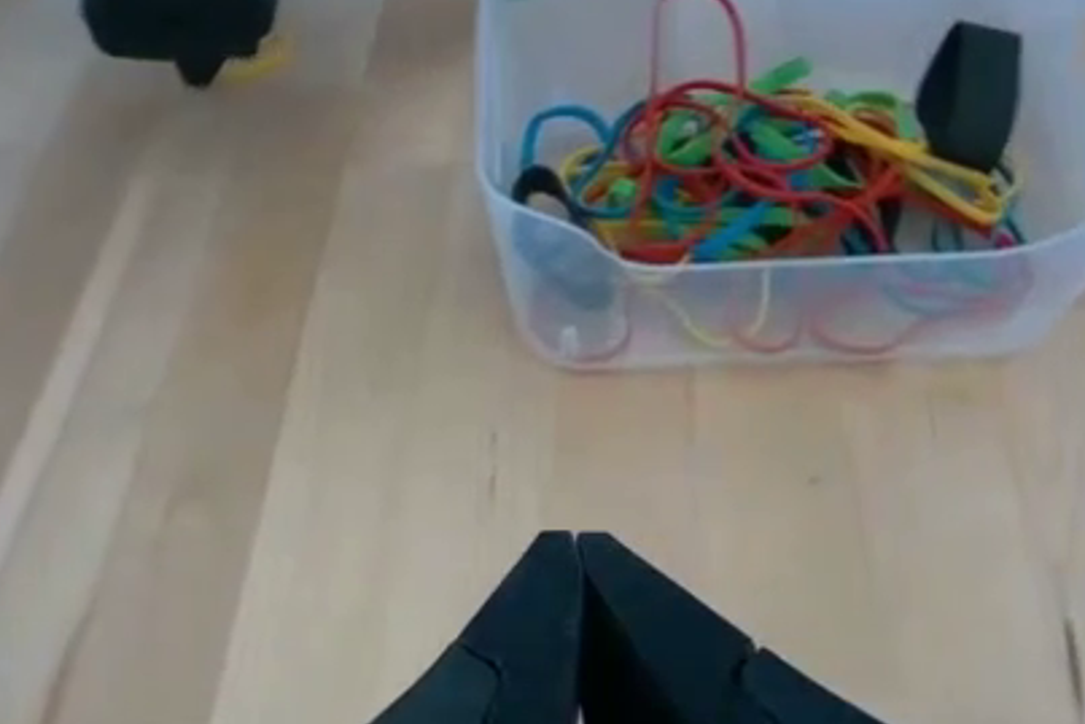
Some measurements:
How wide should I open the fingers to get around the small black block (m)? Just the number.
0.033
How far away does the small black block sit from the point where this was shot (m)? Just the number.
0.300
